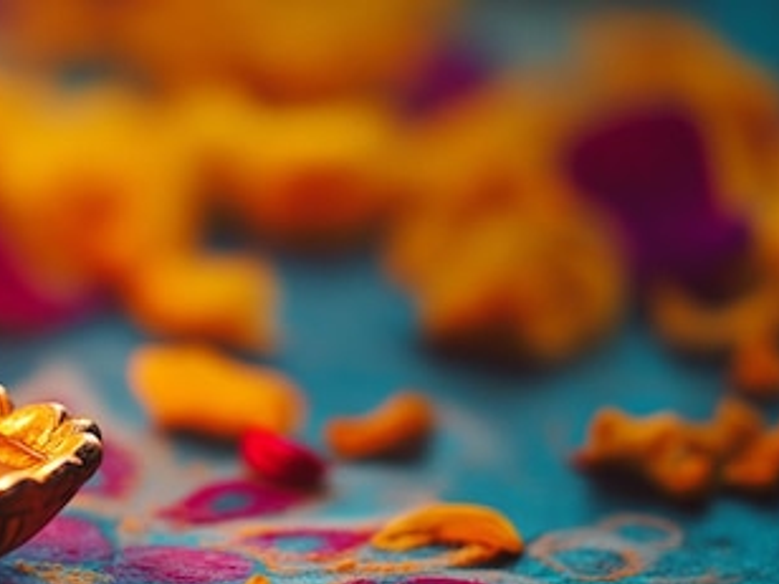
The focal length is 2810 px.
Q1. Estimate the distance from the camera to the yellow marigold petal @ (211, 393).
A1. approx. 53.1 cm

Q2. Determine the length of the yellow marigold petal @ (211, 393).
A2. approx. 3.3 cm

